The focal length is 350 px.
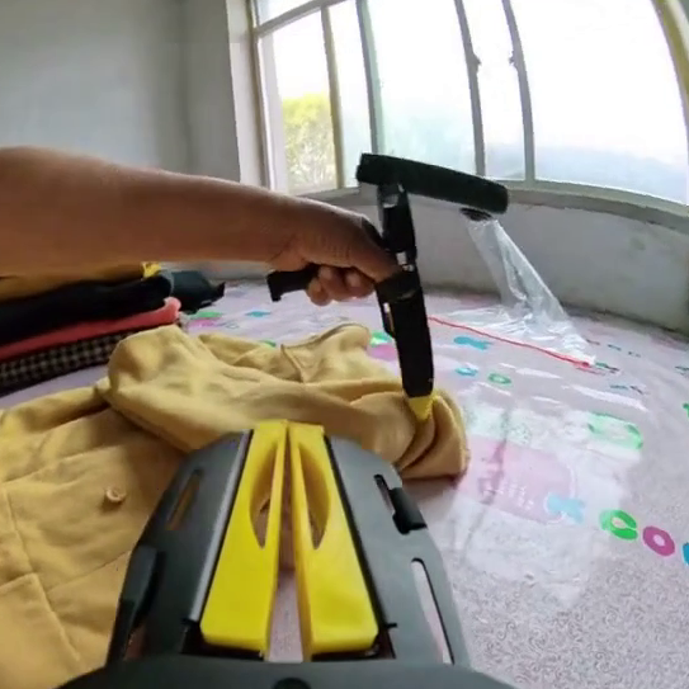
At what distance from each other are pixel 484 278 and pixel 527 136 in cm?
96.1

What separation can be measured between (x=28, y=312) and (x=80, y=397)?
416 mm

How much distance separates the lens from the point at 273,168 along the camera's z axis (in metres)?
3.020

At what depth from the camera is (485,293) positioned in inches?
72.75

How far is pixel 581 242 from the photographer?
1663 mm

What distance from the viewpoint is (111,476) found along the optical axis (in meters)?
0.346

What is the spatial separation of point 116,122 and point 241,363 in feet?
11.115

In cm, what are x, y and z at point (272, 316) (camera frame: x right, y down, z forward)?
(-28.8, -11.7, 141.6)

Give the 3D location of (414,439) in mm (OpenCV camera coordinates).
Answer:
(82, 106, 395)

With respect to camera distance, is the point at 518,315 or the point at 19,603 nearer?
the point at 19,603

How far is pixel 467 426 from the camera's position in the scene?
55.0 centimetres

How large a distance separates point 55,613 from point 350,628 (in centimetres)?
30.3

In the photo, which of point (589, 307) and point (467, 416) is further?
point (589, 307)

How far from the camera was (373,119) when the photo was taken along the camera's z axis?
2408mm

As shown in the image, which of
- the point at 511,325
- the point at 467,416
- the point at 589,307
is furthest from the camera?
the point at 589,307

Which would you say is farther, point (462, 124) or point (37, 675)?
point (462, 124)

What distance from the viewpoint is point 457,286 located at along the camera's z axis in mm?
2068

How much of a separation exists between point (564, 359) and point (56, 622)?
1138 mm

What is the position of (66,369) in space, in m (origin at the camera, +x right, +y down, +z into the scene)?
(-0.761, 0.038, 0.782)

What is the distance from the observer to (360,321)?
1.284m

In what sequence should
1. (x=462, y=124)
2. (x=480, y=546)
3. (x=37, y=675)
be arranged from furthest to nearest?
(x=462, y=124), (x=480, y=546), (x=37, y=675)

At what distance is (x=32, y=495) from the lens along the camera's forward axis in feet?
0.964

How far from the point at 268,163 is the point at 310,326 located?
2470 mm
